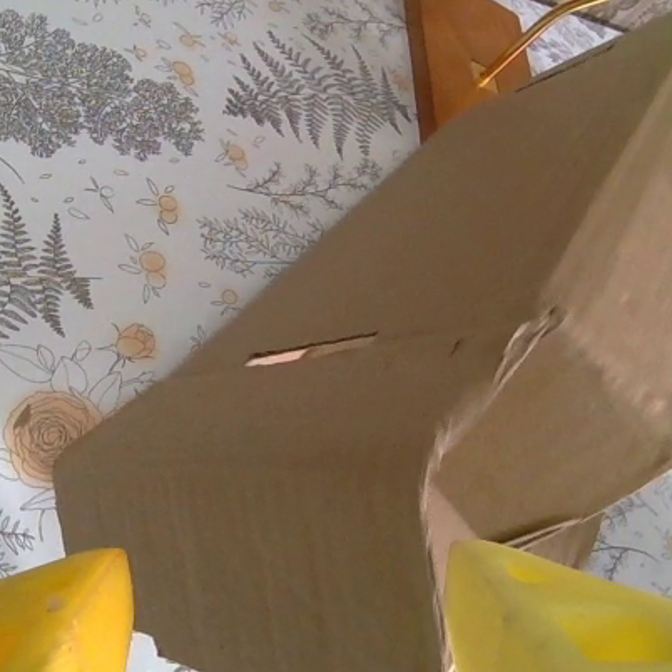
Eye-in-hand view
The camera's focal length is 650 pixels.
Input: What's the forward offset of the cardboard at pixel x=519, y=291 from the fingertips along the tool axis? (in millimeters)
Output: 74 millimeters
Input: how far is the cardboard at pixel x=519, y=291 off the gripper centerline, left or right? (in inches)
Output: Right 2.2 inches
